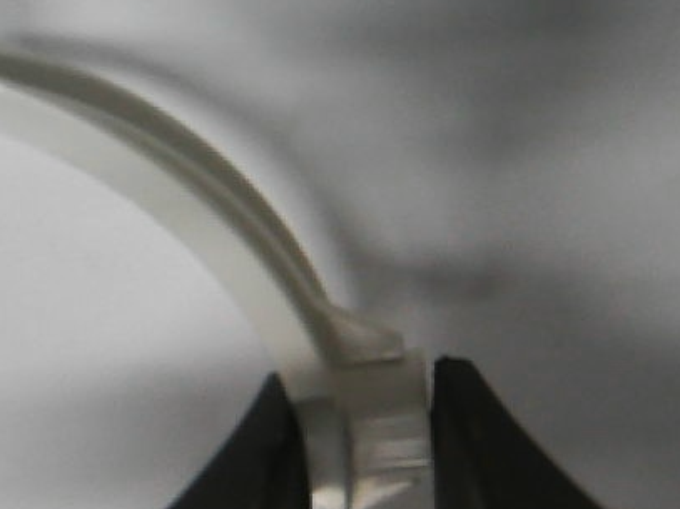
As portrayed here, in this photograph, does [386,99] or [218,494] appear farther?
[386,99]

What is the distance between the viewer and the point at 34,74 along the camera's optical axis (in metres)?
0.104

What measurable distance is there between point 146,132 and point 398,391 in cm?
4.5

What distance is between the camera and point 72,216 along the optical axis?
0.472ft

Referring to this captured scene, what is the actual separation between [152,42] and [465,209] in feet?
0.196

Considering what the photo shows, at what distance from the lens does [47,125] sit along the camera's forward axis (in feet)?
0.329

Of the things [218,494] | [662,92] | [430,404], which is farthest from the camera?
[662,92]

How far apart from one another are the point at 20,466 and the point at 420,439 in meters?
0.093

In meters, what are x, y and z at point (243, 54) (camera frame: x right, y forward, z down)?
(-0.016, 0.137, -0.034)

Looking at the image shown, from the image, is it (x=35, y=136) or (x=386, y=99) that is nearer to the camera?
(x=35, y=136)

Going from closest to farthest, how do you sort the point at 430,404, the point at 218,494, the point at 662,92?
the point at 218,494
the point at 430,404
the point at 662,92

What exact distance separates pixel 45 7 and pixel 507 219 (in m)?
0.085

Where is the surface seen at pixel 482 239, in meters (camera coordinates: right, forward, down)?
(0.025, 0.142, -0.003)

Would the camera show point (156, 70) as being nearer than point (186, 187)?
No

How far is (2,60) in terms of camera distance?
10.5 cm

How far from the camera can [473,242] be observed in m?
0.142

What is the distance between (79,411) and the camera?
5.97 inches

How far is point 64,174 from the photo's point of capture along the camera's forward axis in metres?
0.142

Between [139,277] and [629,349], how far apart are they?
87 millimetres

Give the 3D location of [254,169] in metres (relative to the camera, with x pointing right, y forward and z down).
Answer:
(-0.015, 0.140, -0.015)

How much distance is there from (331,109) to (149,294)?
0.150ft

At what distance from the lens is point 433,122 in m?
0.138

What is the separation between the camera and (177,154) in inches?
4.11
